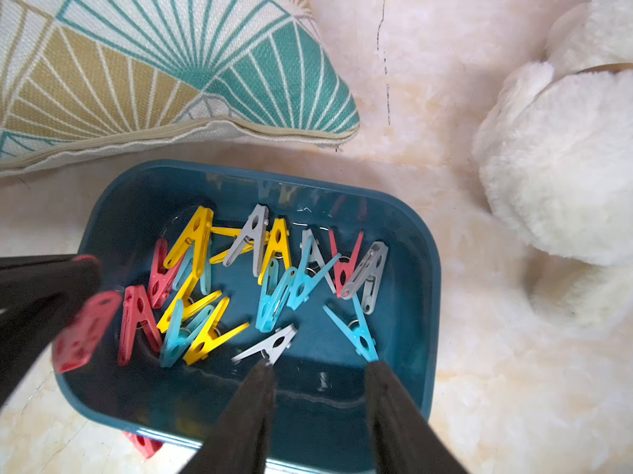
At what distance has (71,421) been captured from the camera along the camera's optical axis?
0.229m

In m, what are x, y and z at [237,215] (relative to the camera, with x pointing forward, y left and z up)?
(0.250, 0.074, 0.019)

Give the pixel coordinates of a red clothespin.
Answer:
[86, 328]

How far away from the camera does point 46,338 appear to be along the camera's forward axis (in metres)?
0.114

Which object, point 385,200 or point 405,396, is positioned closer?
point 405,396

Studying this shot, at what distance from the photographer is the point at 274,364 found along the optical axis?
226 mm

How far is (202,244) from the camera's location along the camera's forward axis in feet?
0.744

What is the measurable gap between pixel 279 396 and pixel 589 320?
0.228 meters

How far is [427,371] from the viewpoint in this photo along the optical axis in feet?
0.529

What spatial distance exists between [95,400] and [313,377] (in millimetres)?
149

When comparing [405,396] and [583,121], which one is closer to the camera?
[405,396]

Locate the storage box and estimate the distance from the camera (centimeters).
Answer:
(127, 205), 21.0 centimeters

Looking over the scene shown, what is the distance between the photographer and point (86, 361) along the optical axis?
0.588 feet

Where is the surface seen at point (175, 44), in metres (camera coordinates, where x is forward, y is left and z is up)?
(0.144, 0.077, 0.098)

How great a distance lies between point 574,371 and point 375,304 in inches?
6.50

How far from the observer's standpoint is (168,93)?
0.160m

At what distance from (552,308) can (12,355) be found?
0.310m

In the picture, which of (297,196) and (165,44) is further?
(297,196)

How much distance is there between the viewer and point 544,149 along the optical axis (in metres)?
0.155
